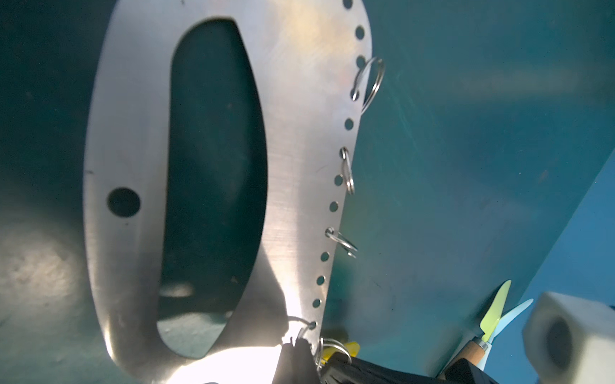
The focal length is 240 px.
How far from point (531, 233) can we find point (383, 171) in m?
0.347

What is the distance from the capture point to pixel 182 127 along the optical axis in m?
0.074

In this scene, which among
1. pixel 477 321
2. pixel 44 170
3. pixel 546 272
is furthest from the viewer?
pixel 546 272

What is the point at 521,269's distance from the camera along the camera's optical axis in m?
0.392

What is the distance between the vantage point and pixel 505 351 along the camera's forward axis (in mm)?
478

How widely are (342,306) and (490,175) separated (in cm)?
16.2

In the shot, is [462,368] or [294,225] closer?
[294,225]

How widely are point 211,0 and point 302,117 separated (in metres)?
0.042

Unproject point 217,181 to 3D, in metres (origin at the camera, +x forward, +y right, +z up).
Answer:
(0.085, -0.033, 0.003)

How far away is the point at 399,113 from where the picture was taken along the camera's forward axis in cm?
12.7

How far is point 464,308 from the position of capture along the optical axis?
0.298 metres

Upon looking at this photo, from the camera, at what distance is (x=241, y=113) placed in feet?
0.273

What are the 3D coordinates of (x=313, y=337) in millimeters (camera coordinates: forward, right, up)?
(132, 3, -79)

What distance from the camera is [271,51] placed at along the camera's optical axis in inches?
3.20

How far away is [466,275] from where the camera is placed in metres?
0.260

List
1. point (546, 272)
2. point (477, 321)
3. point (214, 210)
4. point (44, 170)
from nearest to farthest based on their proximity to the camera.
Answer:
point (44, 170) → point (214, 210) → point (477, 321) → point (546, 272)

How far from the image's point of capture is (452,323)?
11.53 inches

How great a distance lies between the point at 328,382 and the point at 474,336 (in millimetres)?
331

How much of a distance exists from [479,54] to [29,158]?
7.84 inches

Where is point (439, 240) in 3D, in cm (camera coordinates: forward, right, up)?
(19.8, 10.6, -3.8)

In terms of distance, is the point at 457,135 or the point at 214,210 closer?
the point at 214,210

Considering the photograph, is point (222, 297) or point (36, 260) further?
point (222, 297)
